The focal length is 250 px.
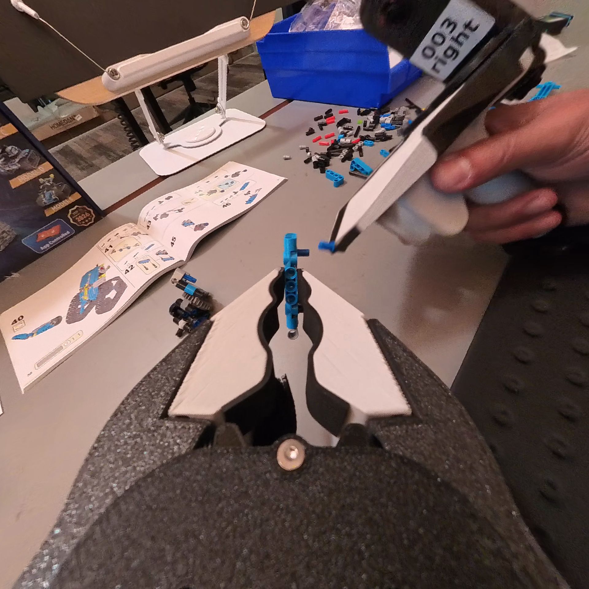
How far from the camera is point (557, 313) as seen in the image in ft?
0.535

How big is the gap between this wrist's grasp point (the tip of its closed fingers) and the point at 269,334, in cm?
5.9

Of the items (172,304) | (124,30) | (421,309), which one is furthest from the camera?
(124,30)

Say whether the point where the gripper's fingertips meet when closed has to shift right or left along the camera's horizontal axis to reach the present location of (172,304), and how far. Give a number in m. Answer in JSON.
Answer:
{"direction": "left", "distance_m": 0.116}

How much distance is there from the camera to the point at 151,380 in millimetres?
71

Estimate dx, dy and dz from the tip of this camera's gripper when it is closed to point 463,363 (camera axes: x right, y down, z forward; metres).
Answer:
(0.117, 0.062, 0.018)

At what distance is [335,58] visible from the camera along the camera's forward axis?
1.336 ft

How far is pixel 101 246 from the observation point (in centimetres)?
31.5

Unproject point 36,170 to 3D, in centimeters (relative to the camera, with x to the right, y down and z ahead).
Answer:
(-31.0, -14.9, 29.7)

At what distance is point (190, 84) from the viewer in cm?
195.1

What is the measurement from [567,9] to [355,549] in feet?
3.412

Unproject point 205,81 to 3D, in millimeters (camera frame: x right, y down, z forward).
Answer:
(-1039, -2493, 2891)

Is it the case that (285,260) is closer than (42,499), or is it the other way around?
(285,260)

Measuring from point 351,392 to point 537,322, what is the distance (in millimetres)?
173

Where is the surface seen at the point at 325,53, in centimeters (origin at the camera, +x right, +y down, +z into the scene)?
(5.2, -40.1, 41.2)

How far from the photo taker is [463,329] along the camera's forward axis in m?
0.191

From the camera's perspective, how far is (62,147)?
8.917ft

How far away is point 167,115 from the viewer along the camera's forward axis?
8.153ft

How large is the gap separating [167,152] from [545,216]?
1.807 feet

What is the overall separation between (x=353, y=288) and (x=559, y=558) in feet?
0.591

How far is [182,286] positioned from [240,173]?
24.7cm

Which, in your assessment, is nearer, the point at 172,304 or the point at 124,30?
the point at 172,304

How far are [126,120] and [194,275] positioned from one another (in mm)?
1824

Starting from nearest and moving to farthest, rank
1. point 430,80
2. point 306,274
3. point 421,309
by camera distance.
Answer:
point 306,274, point 421,309, point 430,80

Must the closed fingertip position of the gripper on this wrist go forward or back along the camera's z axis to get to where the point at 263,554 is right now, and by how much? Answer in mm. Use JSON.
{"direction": "back", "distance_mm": 113}

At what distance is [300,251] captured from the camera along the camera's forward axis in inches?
5.69
